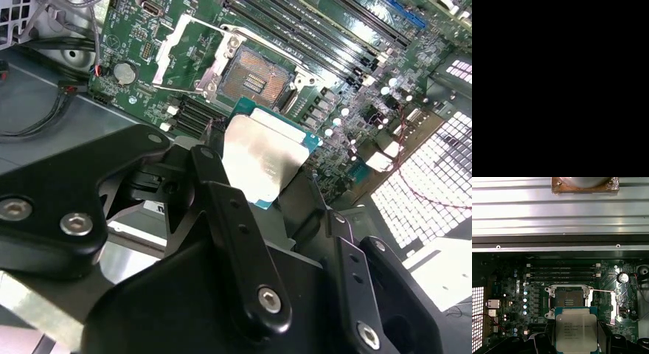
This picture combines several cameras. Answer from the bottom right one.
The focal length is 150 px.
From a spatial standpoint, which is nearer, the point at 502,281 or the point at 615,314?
the point at 615,314

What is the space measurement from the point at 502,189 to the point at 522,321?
0.311 metres

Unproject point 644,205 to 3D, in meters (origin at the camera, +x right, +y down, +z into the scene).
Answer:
(0.193, -0.140, 0.329)

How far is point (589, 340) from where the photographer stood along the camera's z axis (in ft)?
0.473

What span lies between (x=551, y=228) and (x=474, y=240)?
7.57 inches

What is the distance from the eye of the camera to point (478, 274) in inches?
9.39

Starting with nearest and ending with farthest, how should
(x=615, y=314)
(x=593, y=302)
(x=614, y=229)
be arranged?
(x=615, y=314), (x=593, y=302), (x=614, y=229)

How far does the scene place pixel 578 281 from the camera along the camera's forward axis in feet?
1.007

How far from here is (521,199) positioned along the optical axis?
0.350 metres

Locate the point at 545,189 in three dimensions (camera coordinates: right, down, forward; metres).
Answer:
(-0.034, -0.180, 0.349)

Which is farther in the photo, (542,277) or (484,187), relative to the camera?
(484,187)

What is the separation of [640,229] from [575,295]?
0.209m

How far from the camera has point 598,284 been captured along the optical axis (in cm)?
30.5

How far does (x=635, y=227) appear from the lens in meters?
0.326

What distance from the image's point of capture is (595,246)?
0.163 meters

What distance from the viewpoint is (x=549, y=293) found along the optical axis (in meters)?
0.307

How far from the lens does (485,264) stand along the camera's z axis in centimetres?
24.2

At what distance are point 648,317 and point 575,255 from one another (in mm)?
212

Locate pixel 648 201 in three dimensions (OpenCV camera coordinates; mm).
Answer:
(204, -149, 328)

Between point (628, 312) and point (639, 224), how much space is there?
0.197 meters

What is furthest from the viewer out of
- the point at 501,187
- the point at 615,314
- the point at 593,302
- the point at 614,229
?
the point at 501,187

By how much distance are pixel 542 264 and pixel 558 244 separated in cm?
15.5

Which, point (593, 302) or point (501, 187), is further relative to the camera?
point (501, 187)
